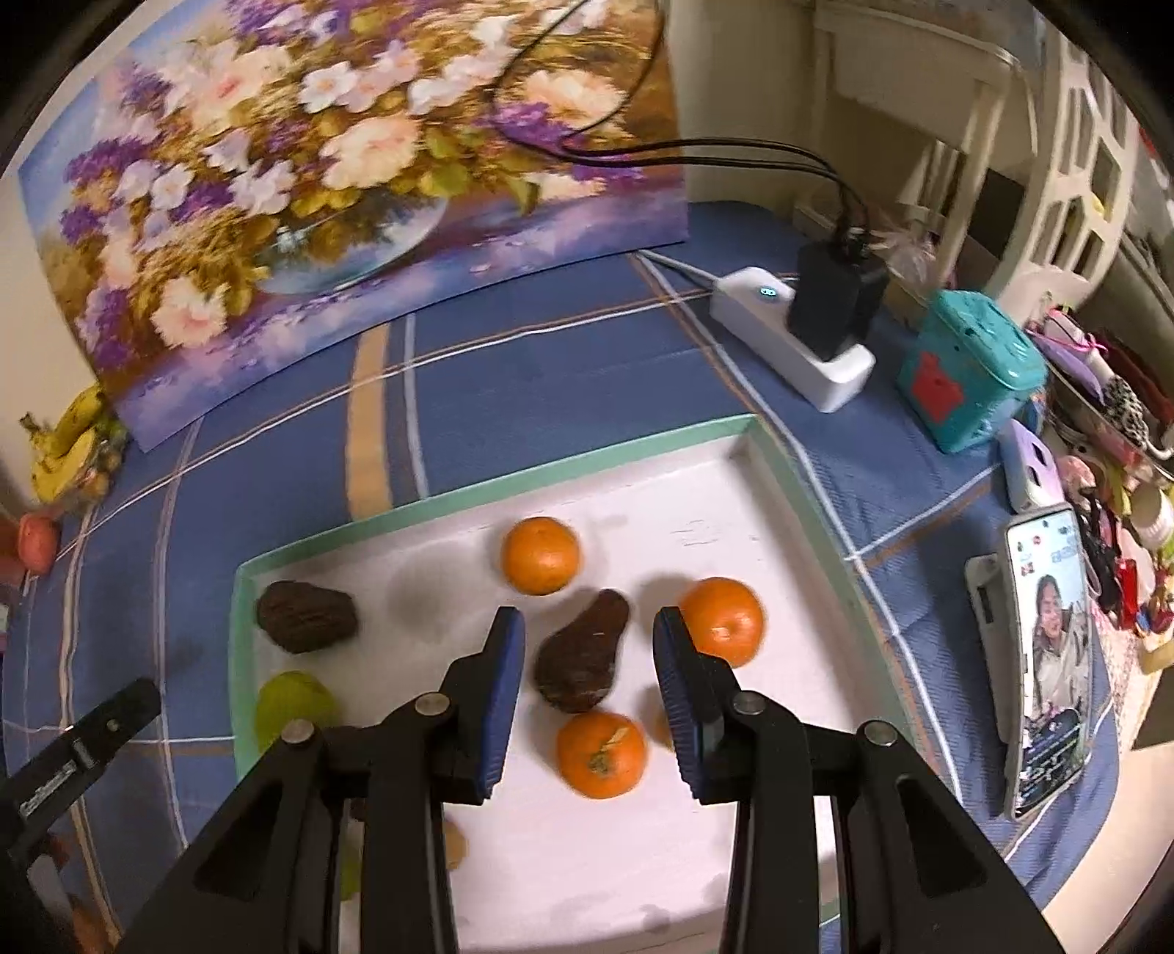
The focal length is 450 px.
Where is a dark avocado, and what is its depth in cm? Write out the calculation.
Position in the image: (580, 661)
Opposite edges: (563, 627), (614, 679)
Span in the image = sqrt((614 - 563)^2 + (679 - 627)^2) = 73 px
Actual span ≈ 2.8 cm
Distance = focal length * actual span / span in the image = 450 * 2.8 / 73 = 17.3 cm
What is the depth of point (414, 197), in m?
0.261
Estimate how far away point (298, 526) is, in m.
0.230
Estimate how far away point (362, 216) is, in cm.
25.7
